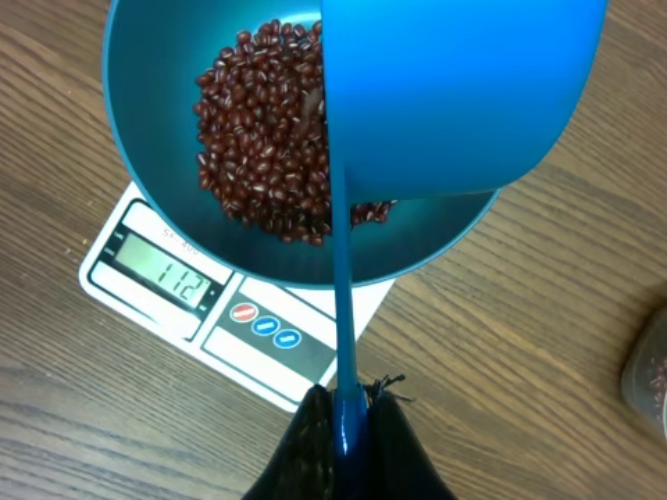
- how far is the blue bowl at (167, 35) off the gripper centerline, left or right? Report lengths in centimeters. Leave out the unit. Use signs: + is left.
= +8.7
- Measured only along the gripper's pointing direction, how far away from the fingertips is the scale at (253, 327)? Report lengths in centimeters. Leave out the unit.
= 14.2
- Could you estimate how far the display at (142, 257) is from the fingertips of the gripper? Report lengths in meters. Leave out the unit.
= 0.199
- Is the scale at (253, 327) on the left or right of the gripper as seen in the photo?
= left
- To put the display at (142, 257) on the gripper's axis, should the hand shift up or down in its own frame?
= down
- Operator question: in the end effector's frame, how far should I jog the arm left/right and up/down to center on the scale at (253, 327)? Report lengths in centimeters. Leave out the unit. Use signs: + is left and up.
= [+6.3, -7.6]
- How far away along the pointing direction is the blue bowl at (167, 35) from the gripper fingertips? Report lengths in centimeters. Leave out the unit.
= 14.6
